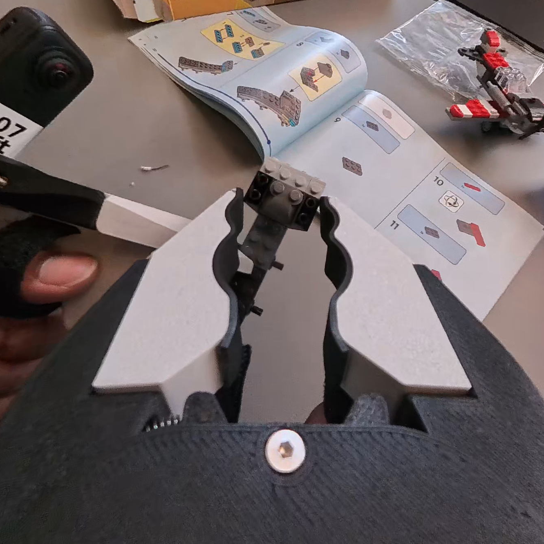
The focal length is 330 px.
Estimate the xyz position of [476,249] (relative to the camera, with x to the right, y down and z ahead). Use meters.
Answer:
(0.157, -0.019, 0.244)

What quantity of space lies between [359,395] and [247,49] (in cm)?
31.6

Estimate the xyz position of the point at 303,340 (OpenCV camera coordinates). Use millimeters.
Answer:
(22, 42, 222)

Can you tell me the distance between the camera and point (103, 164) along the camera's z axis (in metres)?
0.253

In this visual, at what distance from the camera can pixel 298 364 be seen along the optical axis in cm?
21.8

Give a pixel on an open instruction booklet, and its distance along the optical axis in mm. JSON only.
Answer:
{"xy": [319, 122], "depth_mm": 269}

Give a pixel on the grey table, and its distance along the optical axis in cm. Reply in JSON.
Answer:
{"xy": [106, 96], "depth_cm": 27.2}

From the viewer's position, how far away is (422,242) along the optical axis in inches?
9.60

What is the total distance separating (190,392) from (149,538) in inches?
0.97

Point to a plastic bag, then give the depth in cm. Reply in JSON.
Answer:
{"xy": [442, 45], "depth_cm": 30.5}

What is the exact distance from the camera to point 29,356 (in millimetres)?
162

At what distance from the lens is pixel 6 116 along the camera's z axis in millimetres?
173

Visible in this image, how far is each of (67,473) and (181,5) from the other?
374 mm

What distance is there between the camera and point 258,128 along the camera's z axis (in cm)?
23.4

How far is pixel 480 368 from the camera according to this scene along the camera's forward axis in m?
0.069

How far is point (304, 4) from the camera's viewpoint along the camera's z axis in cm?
31.8

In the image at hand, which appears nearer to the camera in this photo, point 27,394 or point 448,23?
point 27,394

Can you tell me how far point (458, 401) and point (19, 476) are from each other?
74 mm

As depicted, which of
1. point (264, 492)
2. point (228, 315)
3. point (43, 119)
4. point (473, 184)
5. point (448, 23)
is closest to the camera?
point (264, 492)

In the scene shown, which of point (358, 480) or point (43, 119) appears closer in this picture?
point (358, 480)
